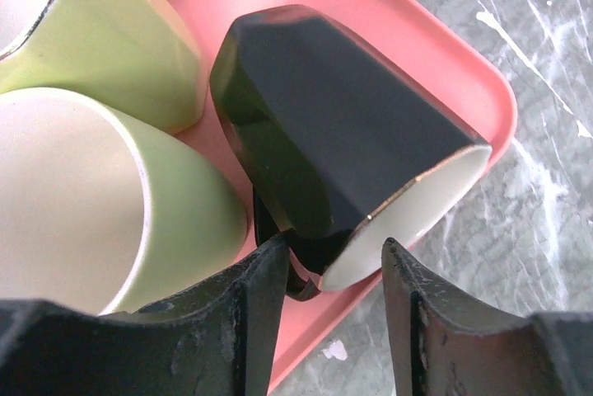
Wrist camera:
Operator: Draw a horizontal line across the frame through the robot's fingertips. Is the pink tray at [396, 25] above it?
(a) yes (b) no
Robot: a
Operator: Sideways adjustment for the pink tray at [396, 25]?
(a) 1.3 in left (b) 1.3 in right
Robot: b
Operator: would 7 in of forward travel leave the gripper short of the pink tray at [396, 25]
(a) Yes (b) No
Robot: b
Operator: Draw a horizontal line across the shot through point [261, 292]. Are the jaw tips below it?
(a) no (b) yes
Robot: a
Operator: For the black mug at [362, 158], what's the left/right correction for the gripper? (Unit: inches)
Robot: 0.4 in right
